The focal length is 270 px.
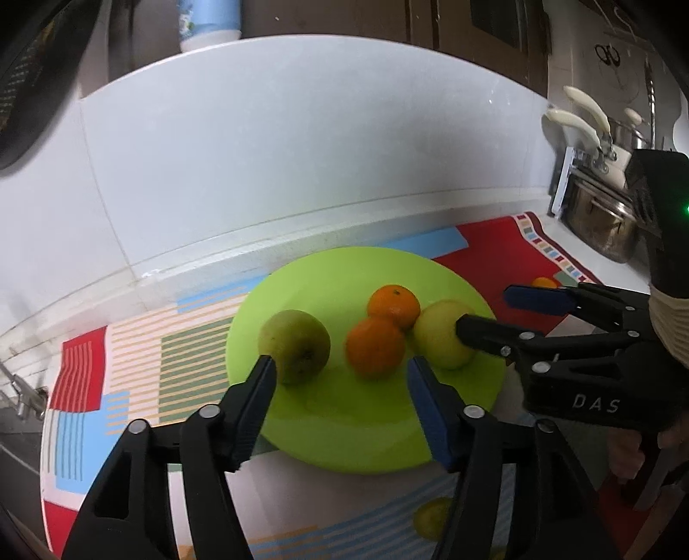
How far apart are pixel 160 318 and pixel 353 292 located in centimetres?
20.0

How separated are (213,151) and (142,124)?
7.5cm

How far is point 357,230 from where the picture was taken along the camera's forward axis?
282 mm

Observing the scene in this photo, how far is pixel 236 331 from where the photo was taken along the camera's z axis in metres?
0.20

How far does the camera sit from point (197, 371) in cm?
18.9

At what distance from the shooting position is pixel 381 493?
0.12 metres

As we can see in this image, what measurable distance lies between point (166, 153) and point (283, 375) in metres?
0.21

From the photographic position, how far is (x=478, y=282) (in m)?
0.26

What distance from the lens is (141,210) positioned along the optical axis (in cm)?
18.6

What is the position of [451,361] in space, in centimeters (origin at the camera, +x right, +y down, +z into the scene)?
(7.2, 4.5, 15.8)

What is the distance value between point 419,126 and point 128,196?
0.31 m

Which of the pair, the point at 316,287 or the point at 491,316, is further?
the point at 316,287

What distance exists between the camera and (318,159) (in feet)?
0.76

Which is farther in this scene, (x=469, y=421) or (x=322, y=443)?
(x=322, y=443)

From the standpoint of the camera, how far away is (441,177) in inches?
11.78

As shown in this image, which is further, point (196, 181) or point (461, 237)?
point (461, 237)

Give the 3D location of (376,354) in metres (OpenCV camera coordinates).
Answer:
(0.022, 0.040, 0.166)

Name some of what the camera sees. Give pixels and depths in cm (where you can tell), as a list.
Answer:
- yellowish fruit [430,517]
- large yellow-green fruit [439,334]: 15.9 cm
- lime green plate [344,414]: 15.9 cm
- steel pot [602,228]
- green apple [295,346]: 15.8 cm
